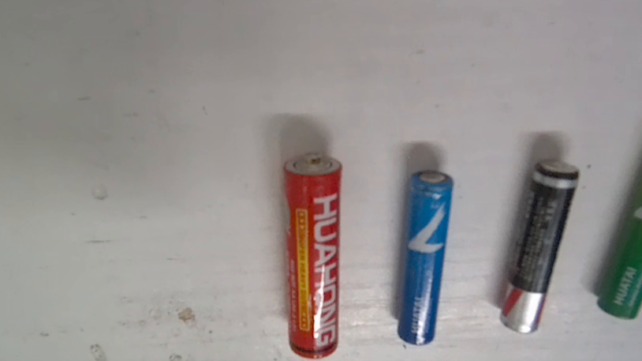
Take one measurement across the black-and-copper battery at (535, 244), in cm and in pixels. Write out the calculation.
Physical size: about 4.3 cm
Endpoints: (512, 328), (559, 161)
Size in the image = sqrt((559 - 512)^2 + (328 - 161)^2) = 173 px
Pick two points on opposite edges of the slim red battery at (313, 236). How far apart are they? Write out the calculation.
Physical size: about 4.8 cm
Endpoints: (313, 153), (313, 358)
Size in the image = 358 - 153 = 205 px
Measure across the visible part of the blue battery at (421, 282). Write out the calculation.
Physical size: about 4.4 cm
Endpoints: (415, 344), (433, 171)
Size in the image = sqrt((433 - 415)^2 + (344 - 171)^2) = 174 px
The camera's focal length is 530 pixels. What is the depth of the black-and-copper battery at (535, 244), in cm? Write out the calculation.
Distance from the camera = focal length * physical size / size in the image = 530 * 4.3 / 173 = 13.2 cm
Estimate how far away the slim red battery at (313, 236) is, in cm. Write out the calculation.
Distance from the camera = focal length * physical size / size in the image = 530 * 4.8 / 205 = 12.4 cm
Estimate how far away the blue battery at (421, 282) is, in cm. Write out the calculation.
Distance from the camera = focal length * physical size / size in the image = 530 * 4.4 / 174 = 13.4 cm
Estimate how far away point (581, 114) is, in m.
0.127
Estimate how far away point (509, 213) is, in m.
0.137
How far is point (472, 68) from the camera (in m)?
0.120
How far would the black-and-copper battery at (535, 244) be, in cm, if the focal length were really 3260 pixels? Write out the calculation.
Distance from the camera = focal length * physical size / size in the image = 3260 * 4.3 / 173 = 81.0 cm
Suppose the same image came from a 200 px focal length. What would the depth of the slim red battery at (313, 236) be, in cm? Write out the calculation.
Distance from the camera = focal length * physical size / size in the image = 200 * 4.8 / 205 = 4.7 cm
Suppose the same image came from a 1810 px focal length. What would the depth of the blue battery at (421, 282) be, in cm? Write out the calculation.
Distance from the camera = focal length * physical size / size in the image = 1810 * 4.4 / 174 = 45.8 cm
